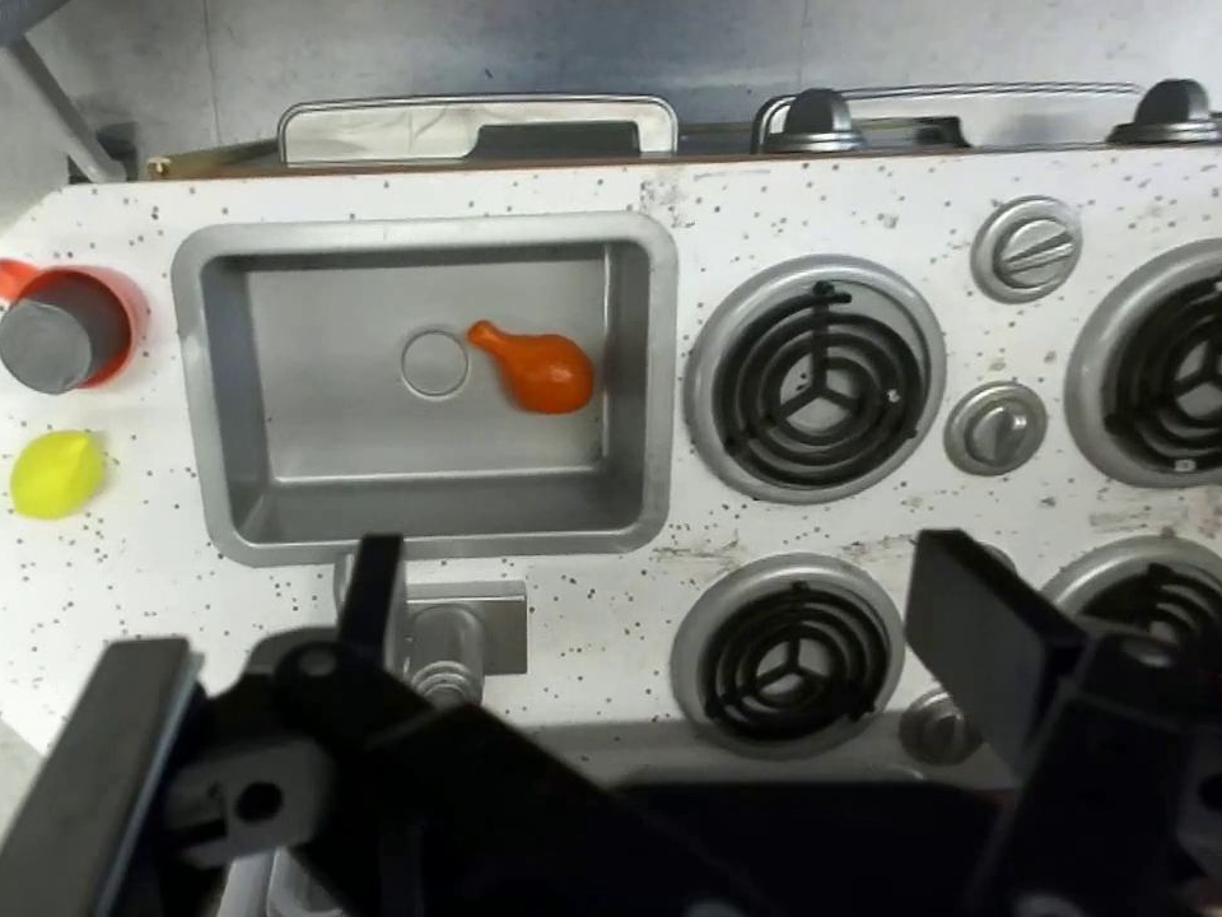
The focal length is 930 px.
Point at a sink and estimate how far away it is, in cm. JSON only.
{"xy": [348, 414], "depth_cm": 56.7}
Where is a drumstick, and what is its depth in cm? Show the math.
Pixel: (542, 369)
Edge pixels: (522, 408), (535, 335)
Span in the image = √((535 − 522)² + (408 − 335)²) = 74 px
True span ≈ 4.1 cm
Depth = focal length × true span / span in the image = 930 × 4.1 / 74 = 51.5 cm
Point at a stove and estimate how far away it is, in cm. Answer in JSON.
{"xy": [817, 381], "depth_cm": 45.6}
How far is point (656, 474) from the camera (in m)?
0.475
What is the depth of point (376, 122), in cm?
56.5
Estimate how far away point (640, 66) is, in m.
0.934
